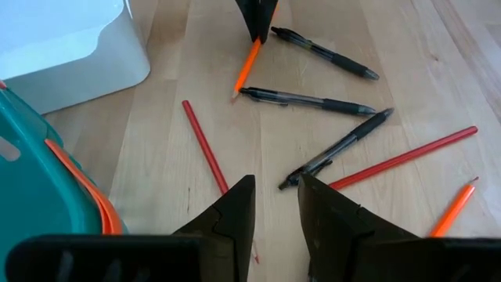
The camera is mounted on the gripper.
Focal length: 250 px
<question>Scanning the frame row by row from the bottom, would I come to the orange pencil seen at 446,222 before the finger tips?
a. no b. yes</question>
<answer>b</answer>
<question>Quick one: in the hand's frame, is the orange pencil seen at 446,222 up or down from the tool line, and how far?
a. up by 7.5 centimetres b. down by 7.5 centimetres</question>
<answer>b</answer>
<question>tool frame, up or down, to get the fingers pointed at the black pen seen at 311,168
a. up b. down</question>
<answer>b</answer>
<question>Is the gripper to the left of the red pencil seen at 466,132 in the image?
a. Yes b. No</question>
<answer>a</answer>
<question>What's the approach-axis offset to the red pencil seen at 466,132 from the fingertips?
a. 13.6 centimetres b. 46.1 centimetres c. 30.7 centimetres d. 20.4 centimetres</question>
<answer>a</answer>
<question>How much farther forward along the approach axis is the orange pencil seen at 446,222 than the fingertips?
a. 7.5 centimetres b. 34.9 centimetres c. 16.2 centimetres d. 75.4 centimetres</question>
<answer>a</answer>
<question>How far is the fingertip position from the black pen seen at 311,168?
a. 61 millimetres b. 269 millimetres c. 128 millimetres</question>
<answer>c</answer>
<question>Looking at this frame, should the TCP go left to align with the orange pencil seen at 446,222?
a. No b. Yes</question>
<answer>a</answer>
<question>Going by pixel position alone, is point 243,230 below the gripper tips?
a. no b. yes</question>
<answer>b</answer>
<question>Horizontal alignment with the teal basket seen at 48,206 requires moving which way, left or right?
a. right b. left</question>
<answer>b</answer>
